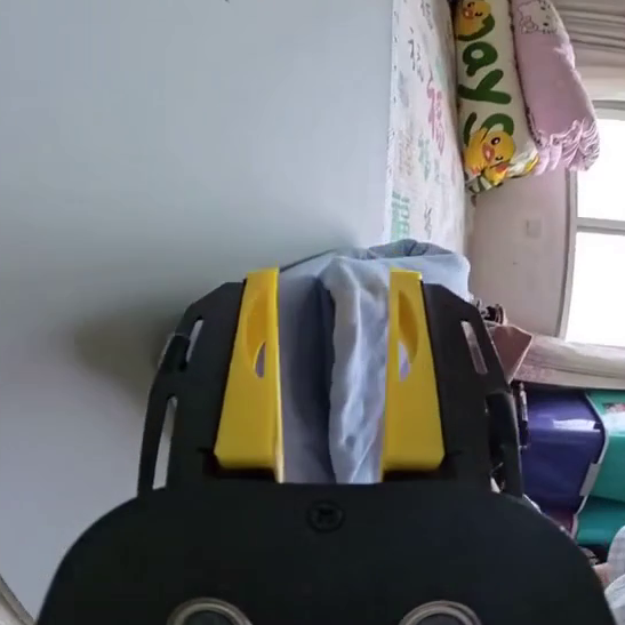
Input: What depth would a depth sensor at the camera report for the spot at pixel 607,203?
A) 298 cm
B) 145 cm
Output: B)
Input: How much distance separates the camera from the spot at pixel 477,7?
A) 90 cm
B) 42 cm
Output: A)
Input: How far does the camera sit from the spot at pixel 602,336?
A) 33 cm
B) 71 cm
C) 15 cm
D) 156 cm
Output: D)
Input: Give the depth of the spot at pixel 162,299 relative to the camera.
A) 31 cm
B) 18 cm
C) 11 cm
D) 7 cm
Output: B)
